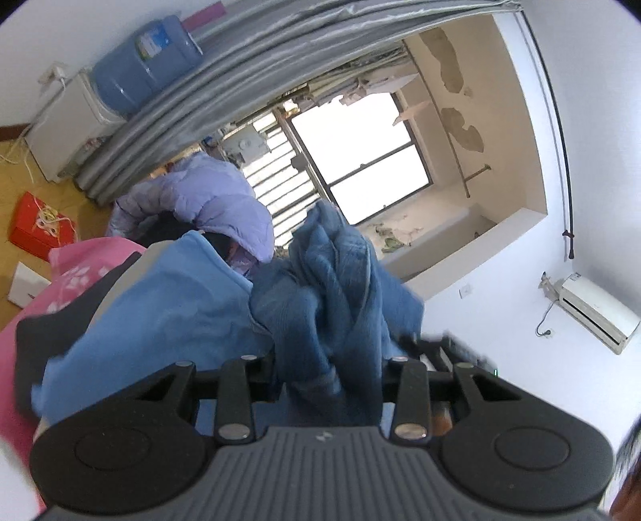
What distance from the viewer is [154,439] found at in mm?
52

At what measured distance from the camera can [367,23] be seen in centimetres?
104.0

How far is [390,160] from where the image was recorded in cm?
327.5

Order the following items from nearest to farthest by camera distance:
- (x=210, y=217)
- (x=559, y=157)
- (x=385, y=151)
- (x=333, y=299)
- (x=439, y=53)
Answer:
(x=333, y=299)
(x=210, y=217)
(x=559, y=157)
(x=439, y=53)
(x=385, y=151)

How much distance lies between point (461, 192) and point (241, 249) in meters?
2.923

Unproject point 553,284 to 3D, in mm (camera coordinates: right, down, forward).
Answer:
(2032, 74, 2070)

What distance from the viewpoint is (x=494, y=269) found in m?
1.882

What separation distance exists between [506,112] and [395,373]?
2668mm

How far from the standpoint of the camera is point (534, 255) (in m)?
1.931

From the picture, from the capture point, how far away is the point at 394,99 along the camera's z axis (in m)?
2.930

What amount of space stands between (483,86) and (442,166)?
4.230ft

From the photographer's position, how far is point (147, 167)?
1.199m

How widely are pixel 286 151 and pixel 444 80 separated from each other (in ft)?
6.080

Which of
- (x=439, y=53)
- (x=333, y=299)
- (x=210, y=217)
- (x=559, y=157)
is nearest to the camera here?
(x=333, y=299)

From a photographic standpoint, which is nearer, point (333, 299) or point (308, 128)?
point (333, 299)

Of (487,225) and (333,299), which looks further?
(487,225)

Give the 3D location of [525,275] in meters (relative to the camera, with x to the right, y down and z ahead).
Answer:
(1.601, -0.006, 1.986)

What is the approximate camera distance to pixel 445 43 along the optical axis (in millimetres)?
2023

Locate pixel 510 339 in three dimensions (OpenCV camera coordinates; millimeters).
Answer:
(1571, 526, 2117)

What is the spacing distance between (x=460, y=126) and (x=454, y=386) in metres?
3.393

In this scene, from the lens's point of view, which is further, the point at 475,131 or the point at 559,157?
the point at 475,131

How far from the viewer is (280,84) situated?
122.6cm

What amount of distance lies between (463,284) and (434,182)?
1.971m
